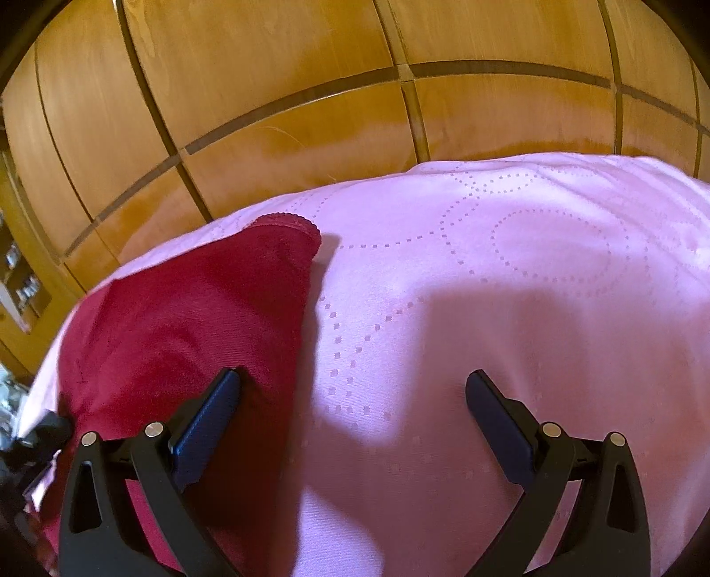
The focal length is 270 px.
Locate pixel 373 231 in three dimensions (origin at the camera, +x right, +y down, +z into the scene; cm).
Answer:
(1.6, -5.4, 21.7)

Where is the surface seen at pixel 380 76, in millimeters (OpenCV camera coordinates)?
(33, -282, 264)

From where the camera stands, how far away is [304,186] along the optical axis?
38.8cm

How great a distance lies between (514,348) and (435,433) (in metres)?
0.055

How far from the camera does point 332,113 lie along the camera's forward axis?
1.005 ft

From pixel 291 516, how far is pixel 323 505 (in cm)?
1.5

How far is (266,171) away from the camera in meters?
0.375

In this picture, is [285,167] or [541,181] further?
[285,167]

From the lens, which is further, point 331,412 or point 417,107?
point 417,107

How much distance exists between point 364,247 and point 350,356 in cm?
9.6

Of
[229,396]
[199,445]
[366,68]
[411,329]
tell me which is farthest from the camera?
[366,68]

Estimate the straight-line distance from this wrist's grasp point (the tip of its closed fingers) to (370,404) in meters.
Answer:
0.018

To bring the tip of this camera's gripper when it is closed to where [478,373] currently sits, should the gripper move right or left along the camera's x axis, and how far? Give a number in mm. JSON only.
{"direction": "right", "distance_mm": 49}

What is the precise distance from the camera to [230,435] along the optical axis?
0.304 feet

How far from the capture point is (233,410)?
9.8 centimetres

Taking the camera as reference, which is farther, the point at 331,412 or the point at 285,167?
the point at 285,167

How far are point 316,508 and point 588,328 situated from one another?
0.154 metres

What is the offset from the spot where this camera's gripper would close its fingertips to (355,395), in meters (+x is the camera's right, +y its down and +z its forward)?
(-0.001, 0.008, -0.009)

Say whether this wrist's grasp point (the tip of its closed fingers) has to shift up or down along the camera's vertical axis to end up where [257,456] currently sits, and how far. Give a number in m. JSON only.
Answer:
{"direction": "down", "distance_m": 0.030}

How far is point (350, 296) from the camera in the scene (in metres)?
0.169

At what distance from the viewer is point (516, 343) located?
0.115 metres

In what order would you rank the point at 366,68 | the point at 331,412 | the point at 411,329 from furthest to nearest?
1. the point at 366,68
2. the point at 411,329
3. the point at 331,412

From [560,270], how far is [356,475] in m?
0.160

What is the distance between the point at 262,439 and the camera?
0.337ft

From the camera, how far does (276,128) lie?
0.323 m

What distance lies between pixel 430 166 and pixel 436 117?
82 mm

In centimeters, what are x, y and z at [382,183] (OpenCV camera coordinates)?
(3.0, -12.4, 27.8)
